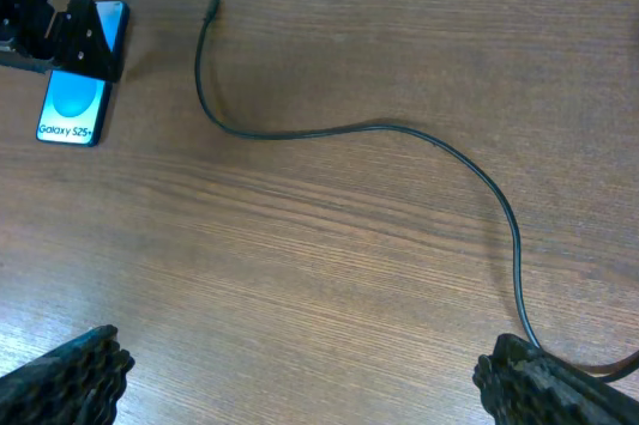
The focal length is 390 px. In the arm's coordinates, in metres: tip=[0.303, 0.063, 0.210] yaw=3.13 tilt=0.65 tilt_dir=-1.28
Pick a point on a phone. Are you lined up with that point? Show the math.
Phone: at (76, 103)
Where the gripper would land if lowered vertically: (370, 304)
Offset right in the image ≈ -0.296 m
Offset up in the image ≈ 0.195 m
Image right, in the arm's axes = (cos(yaw), sin(yaw)) = (cos(3.13), sin(3.13)) = (-1.000, 0.012)
Image up, in the arm's axes = (-sin(yaw), cos(yaw)) = (-0.012, -1.000)
Move = offset right * image right + offset up * image up = -0.296 * (-1.000, 0.012) + 0.195 * (-0.012, -1.000) = (0.294, -0.199) m
New position = tip + move = (0.303, 0.063) + (0.294, -0.199) = (0.597, -0.136) m
Distance to move = sqrt(0.294^2 + (-0.199)^2) = 0.355 m
Lined up (within 0.02 m)? 0.355 >= 0.02, so no
